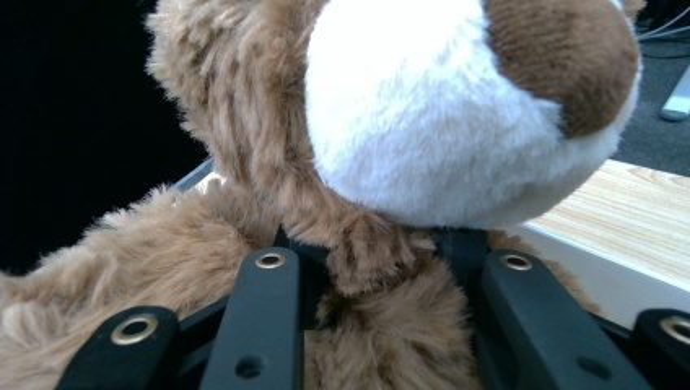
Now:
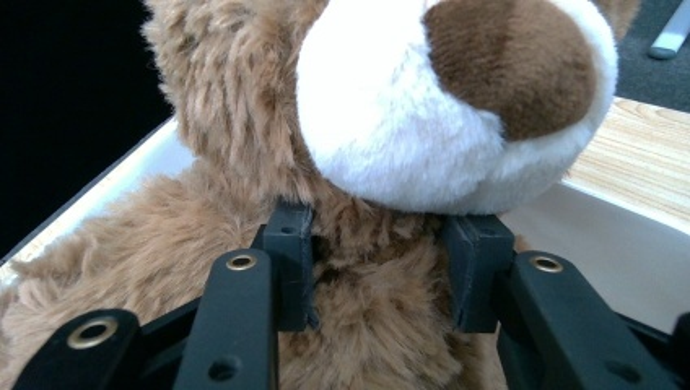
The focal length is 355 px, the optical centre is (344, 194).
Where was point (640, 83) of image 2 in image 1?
[655, 144]
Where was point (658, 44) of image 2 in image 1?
[668, 107]
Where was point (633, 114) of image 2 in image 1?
[648, 181]
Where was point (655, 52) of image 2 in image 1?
[666, 115]
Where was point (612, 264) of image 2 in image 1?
hidden
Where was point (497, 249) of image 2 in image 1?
on the gripper
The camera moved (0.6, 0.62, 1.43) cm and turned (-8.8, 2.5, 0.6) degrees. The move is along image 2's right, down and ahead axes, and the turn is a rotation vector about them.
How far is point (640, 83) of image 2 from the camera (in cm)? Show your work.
Same point in image 1: (655, 144)
Lens distortion: small
Without the rotation = (655, 144) rotated by (8.8, -2.5, -0.6) degrees = (638, 86)
Shift in y = 86 - 83 = 3 px, too small to triangulate
Depth by eye: about 108.8 cm
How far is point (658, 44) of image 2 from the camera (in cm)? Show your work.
Same point in image 1: (668, 107)
Lens distortion: small
Without the rotation = (668, 107) rotated by (8.8, -2.5, -0.6) degrees = (655, 48)
Shift in y = 48 - 44 = 4 px, too small to triangulate
Depth by eye: about 111.5 cm
